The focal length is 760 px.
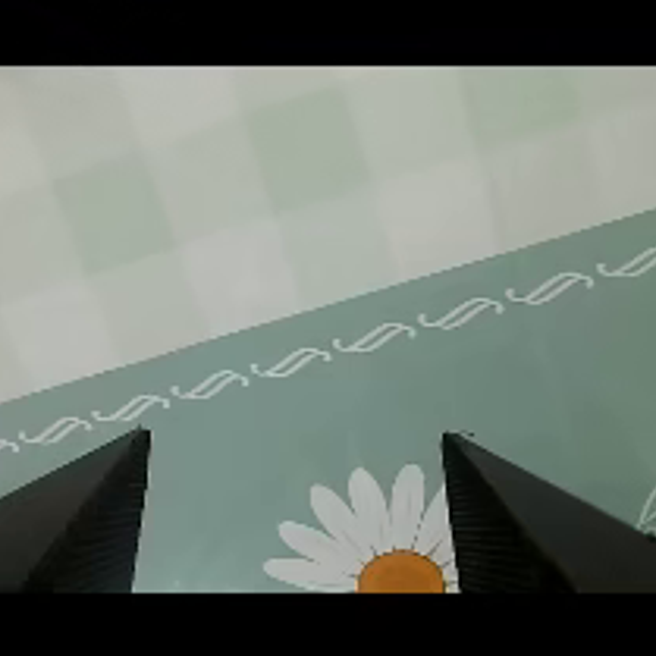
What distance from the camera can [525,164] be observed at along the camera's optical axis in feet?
0.928

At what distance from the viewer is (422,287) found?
0.969 feet

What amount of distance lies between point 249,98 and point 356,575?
0.204 m

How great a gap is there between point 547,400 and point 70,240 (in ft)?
0.656

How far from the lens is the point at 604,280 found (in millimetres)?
294

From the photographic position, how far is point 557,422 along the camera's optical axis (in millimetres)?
309

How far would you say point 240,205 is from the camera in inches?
11.34

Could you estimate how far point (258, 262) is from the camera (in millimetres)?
293

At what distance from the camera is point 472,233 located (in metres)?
0.290

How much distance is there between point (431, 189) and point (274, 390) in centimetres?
10.1

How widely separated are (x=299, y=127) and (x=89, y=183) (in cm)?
8.3

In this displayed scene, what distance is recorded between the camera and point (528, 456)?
0.313 meters

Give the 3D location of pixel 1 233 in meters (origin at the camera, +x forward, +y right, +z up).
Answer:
(0.292, -0.128, 0.037)

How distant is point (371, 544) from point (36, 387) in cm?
15.7

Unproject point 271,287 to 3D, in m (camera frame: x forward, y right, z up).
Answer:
(0.296, -0.022, 0.016)

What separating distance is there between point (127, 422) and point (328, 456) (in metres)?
0.085

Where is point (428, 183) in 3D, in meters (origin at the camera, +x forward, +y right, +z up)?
(0.285, 0.038, 0.054)

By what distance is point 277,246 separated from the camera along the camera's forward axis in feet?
0.957
